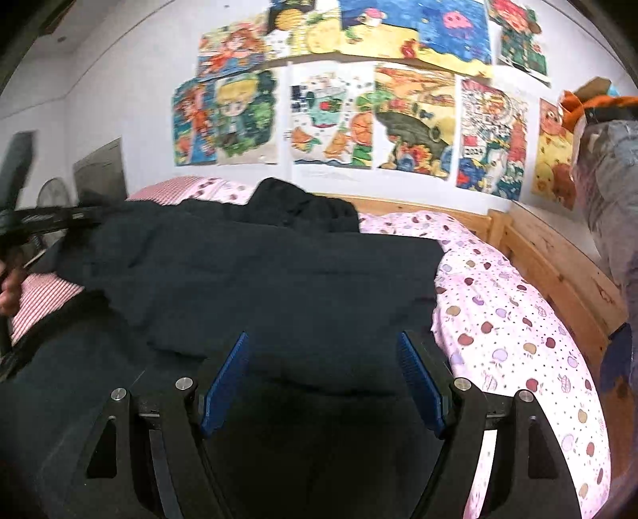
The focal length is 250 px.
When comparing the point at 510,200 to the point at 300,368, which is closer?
the point at 300,368

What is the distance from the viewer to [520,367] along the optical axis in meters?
0.187

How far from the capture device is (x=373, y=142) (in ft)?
2.214

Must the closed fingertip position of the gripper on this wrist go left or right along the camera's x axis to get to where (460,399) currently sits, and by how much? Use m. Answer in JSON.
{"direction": "right", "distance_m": 0.045}

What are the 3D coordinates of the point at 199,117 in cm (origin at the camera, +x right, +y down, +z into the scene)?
(-46.9, -59.2, 73.9)

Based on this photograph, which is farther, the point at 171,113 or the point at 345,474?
the point at 171,113

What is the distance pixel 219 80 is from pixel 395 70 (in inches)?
24.22

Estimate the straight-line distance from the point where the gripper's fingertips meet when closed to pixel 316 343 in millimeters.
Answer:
104

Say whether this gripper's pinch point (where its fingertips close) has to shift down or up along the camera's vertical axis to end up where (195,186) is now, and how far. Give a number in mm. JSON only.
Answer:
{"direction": "up", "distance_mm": 242}

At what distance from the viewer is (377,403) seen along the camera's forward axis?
0.181m

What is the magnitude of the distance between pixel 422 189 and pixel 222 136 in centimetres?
72.6

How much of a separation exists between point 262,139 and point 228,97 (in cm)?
22.8

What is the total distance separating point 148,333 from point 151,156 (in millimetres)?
1092

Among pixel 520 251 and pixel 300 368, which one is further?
pixel 520 251

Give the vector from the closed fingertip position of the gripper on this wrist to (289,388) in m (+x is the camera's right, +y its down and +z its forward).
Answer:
(-0.028, 0.064, 0.062)

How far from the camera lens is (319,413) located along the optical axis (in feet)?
0.564

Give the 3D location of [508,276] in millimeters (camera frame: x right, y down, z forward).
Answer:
(323, 11, 336)

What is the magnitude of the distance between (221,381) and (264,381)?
12.9 cm

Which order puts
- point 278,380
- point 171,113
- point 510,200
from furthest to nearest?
1. point 171,113
2. point 510,200
3. point 278,380

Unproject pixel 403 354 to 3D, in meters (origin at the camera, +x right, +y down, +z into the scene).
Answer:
(0.037, 0.038, 0.101)

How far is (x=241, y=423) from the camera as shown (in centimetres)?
15.6

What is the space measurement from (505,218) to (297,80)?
0.787 m

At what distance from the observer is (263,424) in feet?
0.516

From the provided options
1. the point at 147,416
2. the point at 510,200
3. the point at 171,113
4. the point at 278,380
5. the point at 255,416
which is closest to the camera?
the point at 147,416

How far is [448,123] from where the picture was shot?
578mm

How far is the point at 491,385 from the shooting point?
0.596 ft

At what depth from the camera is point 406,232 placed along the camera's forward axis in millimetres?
519
